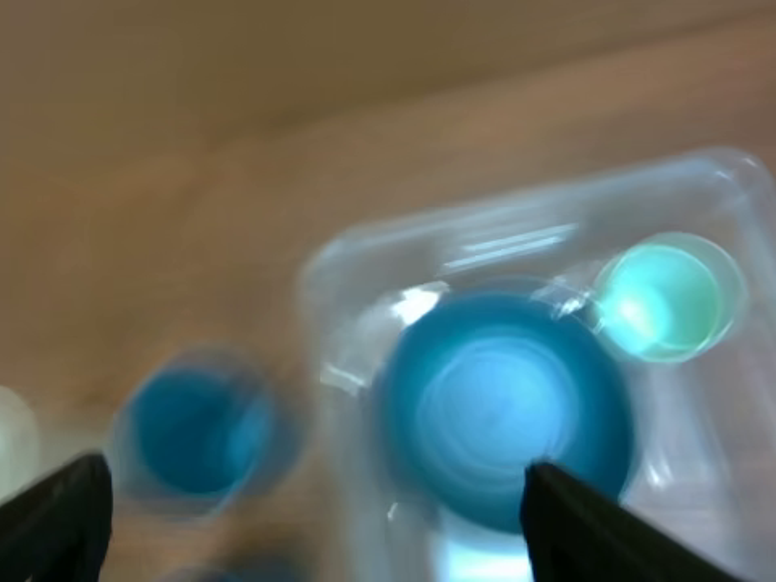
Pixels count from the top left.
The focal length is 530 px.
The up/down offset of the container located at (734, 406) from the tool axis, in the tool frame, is 18.1 cm down.
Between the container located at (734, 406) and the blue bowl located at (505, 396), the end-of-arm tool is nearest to the blue bowl.
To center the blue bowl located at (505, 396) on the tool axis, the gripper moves 14.2 cm right and 18.0 cm down.
